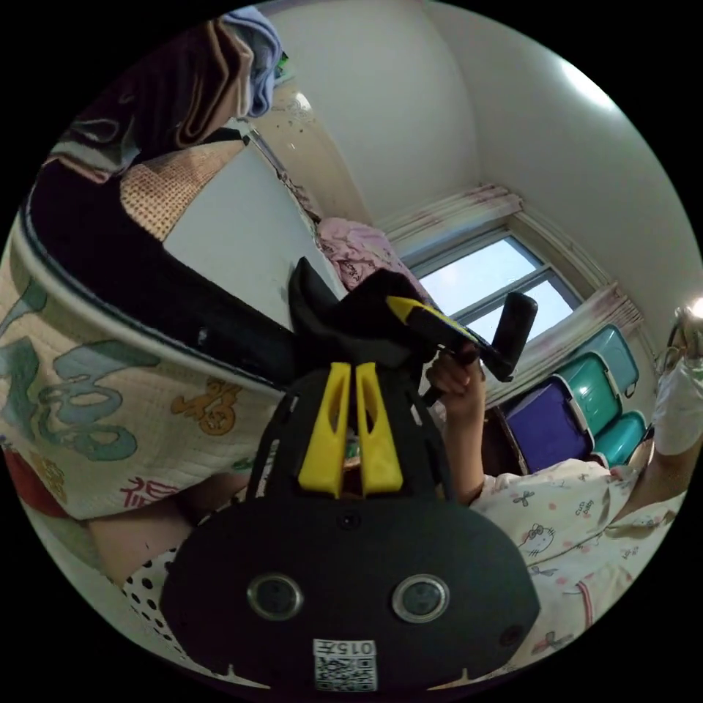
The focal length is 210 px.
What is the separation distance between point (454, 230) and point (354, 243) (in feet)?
5.99

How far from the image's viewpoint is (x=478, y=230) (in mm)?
2518

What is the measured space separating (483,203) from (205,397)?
3918 mm

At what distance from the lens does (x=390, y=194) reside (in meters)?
2.67

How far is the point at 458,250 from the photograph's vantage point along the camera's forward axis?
2705mm

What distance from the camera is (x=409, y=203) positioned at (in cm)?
287.2

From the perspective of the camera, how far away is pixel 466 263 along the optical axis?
2.64m

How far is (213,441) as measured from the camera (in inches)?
8.65

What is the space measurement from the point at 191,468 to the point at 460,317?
2803 mm

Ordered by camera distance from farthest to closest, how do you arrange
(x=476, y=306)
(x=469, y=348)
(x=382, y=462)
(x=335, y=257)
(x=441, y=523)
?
(x=476, y=306) → (x=335, y=257) → (x=469, y=348) → (x=382, y=462) → (x=441, y=523)

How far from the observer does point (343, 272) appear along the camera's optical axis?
1516 mm

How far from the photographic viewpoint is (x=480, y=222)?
2.33 metres

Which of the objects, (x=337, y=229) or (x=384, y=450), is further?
(x=337, y=229)

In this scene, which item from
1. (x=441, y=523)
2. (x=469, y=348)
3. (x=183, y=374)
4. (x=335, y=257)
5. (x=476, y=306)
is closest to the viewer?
(x=441, y=523)

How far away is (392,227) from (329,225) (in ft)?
5.06

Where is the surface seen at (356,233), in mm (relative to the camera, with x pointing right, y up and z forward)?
(19, 1241, 1813)

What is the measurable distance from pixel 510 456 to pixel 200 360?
4.785ft

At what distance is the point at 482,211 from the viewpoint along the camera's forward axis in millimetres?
2221

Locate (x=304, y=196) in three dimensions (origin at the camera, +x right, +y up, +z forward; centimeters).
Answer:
(-54.9, 177.8, 180.0)

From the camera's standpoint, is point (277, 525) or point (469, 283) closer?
point (277, 525)

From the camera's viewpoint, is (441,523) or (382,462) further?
(382,462)

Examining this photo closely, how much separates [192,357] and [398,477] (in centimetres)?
16.0

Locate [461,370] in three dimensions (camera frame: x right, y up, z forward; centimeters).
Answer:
(14.7, -1.6, 25.9)
